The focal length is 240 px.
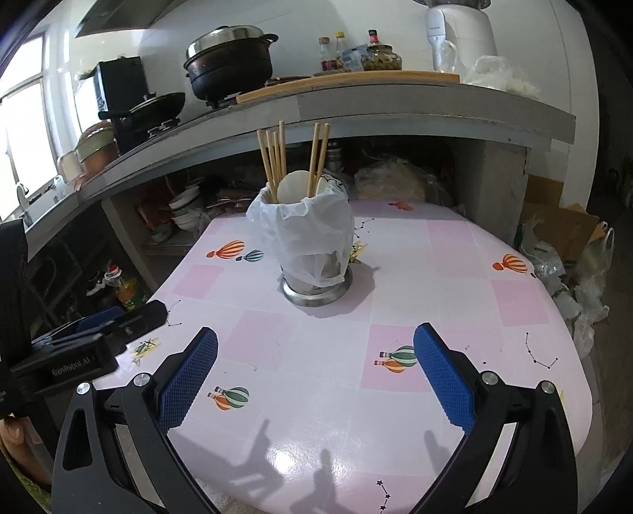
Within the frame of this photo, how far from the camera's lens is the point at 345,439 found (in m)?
0.205

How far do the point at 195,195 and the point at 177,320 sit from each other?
653 mm

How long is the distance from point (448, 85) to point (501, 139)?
17.4 centimetres

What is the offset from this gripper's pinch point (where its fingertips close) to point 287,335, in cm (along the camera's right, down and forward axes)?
(-3.8, 6.7, 20.1)

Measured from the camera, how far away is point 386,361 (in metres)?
0.272

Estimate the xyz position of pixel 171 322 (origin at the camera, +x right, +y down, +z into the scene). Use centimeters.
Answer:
(-26.0, 11.1, 38.0)

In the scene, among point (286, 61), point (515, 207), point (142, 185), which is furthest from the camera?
point (142, 185)

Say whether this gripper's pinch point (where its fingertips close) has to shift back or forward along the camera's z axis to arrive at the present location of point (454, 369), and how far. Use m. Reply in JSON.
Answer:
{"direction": "back", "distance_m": 0.057}

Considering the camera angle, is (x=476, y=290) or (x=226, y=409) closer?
(x=226, y=409)

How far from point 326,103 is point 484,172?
364 millimetres

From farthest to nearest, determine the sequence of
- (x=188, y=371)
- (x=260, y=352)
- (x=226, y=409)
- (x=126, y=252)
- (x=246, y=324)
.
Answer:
(x=126, y=252), (x=246, y=324), (x=260, y=352), (x=226, y=409), (x=188, y=371)

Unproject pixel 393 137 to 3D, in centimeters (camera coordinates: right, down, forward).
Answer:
(29.7, -46.5, 79.2)

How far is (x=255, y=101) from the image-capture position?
0.397 metres

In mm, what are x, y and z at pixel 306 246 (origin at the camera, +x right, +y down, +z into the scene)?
(-8, -17, 284)

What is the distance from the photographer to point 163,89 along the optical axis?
2.905ft

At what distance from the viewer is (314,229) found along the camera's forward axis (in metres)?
0.274

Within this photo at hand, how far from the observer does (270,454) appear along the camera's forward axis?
19.8 cm

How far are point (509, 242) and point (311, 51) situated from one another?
950mm

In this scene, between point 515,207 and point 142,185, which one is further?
point 142,185

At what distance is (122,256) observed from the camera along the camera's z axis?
1.029 meters

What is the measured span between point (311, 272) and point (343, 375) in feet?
0.445

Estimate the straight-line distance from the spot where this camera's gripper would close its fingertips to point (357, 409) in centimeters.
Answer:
17.0

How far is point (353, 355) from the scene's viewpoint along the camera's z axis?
11.33 inches

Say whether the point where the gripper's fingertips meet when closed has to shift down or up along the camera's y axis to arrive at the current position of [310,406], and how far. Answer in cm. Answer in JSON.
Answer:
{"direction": "down", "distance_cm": 12.9}

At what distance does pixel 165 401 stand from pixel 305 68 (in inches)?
41.74

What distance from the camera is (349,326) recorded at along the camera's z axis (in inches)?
12.74

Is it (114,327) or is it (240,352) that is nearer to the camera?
(114,327)
